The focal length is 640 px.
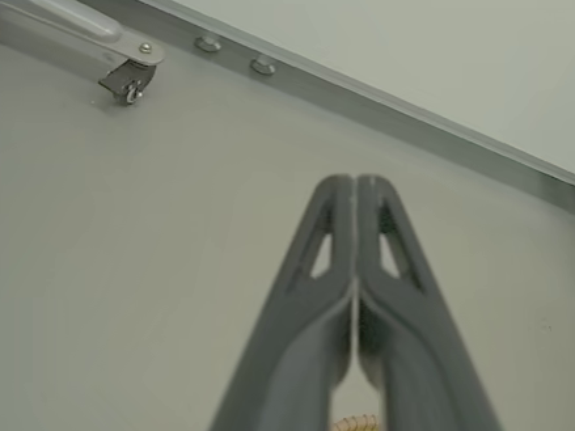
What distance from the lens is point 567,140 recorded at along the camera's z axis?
0.91m

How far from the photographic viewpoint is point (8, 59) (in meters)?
0.80

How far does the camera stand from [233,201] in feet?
2.54

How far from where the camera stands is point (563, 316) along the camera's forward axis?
0.84 meters

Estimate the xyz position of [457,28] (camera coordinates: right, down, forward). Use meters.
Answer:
(0.226, -0.246, 0.815)

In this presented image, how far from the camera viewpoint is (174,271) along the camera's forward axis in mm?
684

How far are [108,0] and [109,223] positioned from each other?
0.38 metres

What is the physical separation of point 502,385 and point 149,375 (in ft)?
1.28

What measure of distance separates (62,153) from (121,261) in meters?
0.16

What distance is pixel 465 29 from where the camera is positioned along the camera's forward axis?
0.82 meters

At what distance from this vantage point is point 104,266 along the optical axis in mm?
658

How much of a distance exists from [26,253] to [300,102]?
0.45 metres

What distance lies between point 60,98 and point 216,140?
19.3 centimetres

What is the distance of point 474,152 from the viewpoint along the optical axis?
100.6cm

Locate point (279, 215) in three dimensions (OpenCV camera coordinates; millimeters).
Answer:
(-6, 0, 784)

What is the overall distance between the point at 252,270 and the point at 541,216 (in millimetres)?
504

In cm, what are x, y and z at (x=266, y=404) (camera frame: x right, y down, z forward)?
(-0.2, 2.0, 7.1)

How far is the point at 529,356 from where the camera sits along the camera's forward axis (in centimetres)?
77.1
